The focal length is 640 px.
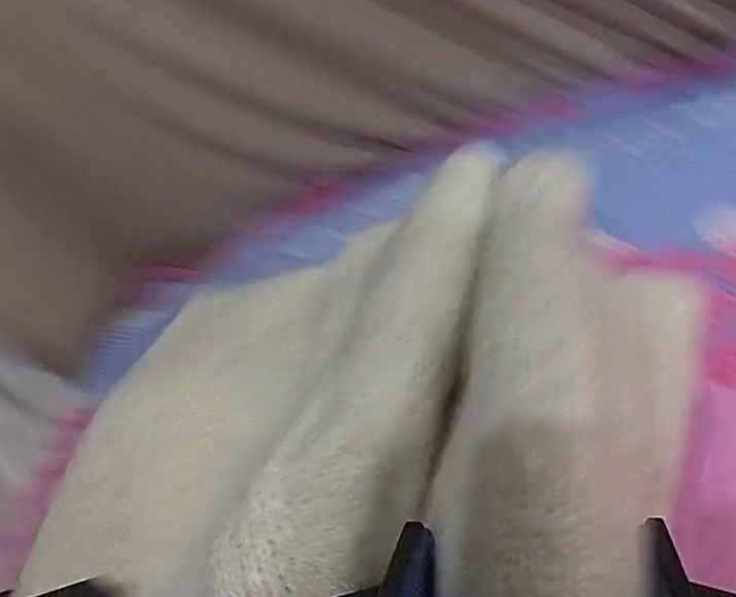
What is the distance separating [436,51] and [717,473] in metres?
0.419

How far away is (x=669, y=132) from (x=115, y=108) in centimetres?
50.3

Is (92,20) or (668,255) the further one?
(92,20)

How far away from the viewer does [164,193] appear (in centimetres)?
66.3

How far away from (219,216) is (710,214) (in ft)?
1.652

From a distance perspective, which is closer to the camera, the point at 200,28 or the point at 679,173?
the point at 679,173

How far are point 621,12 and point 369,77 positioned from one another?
0.223 metres

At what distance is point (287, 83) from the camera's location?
0.564 m

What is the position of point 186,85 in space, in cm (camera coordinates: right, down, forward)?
(-18.0, -20.1, 56.9)

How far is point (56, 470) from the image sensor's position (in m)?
0.504

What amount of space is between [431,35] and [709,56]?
23.0 centimetres

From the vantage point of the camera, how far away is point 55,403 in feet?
1.928

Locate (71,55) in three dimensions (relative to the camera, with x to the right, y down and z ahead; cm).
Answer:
(-29.3, -23.2, 53.1)

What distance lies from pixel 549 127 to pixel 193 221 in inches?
15.73

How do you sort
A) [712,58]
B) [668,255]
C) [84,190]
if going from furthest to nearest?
[84,190] → [712,58] → [668,255]

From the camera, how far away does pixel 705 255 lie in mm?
322

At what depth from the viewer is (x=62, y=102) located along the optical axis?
1.873 ft

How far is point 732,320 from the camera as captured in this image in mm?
282

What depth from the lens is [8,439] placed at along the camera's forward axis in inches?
23.32

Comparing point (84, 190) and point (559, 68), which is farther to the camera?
point (84, 190)

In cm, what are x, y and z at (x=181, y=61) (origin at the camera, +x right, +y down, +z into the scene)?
(-18.2, -21.8, 54.9)

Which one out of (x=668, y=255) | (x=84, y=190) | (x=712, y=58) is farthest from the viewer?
(x=84, y=190)

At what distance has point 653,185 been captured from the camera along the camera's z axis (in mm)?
381
